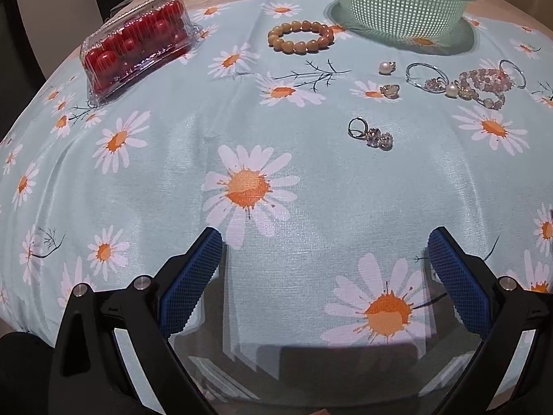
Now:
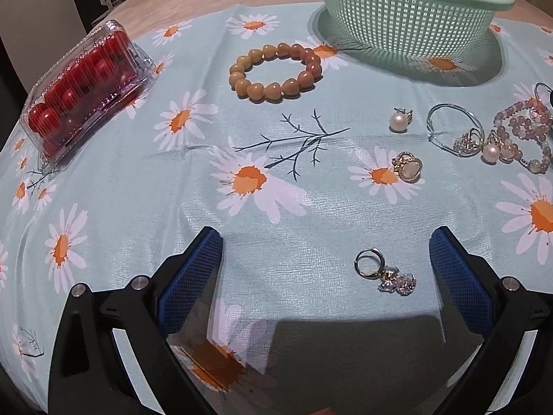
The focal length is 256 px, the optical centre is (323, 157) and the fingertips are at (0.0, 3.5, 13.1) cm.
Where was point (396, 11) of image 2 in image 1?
[391, 1]
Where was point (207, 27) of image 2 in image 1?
[243, 9]
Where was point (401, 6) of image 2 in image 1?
out of view
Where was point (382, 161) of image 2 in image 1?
[372, 88]
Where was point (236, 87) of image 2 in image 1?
[273, 43]
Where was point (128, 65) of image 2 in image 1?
[180, 28]
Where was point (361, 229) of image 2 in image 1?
[357, 113]
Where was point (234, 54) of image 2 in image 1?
[269, 26]
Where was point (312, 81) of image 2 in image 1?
[327, 44]
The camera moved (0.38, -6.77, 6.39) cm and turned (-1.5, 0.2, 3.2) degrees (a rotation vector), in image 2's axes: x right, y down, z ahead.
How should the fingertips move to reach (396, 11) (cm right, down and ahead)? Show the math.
In image 1: (391, 1)
Lens distortion: too large to triangulate
Estimated depth ~ 15.3 cm
Right of the camera ~ 5.1 cm
Down from the camera ~ -10.2 cm
From the fingertips = (right, down, depth) - fingertips = (5.1, -10.2, 15.3) - (0.0, 3.5, 13.1) = (5.1, -13.7, 2.2) cm
Between the fingers? no
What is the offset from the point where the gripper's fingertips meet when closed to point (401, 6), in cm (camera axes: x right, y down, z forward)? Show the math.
In image 1: out of view, so can't triangulate
Estimated depth ~ 14.5 cm
Right of the camera ~ 5.3 cm
Down from the camera ~ -10.2 cm
From the fingertips = (right, down, depth) - fingertips = (5.3, -10.2, 14.5) - (0.0, 3.5, 13.1) = (5.3, -13.7, 1.4) cm
Between the fingers? no
